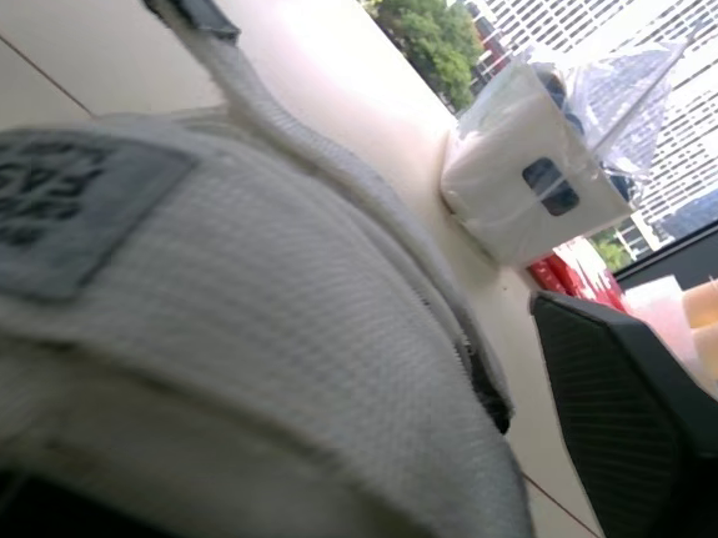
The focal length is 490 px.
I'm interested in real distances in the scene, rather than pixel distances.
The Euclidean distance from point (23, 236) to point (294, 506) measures 41 mm.
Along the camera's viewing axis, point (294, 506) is 52 mm out.
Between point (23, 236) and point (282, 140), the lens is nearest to point (23, 236).
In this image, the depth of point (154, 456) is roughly 48 mm.
